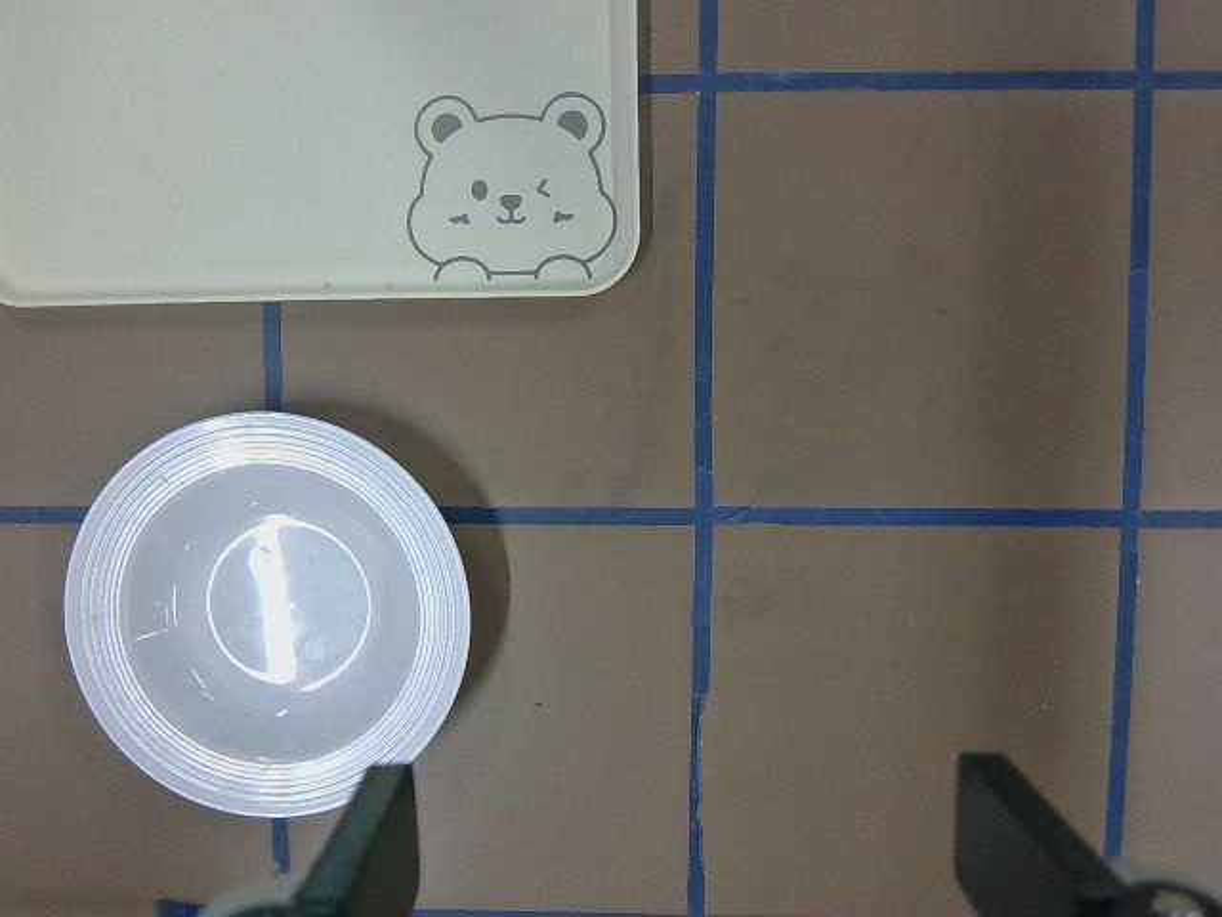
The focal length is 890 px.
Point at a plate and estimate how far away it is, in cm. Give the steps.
Location: (270, 606)
Edges: (65, 614), (468, 614)
Size in pixels = 468 - 65 = 403 px
True size ≈ 22.0 cm
Depth = focal length · true size / size in pixels = 890 · 22.0 / 403 = 48.6 cm
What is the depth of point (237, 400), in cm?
50.6
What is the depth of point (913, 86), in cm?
48.1
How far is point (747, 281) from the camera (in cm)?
49.1
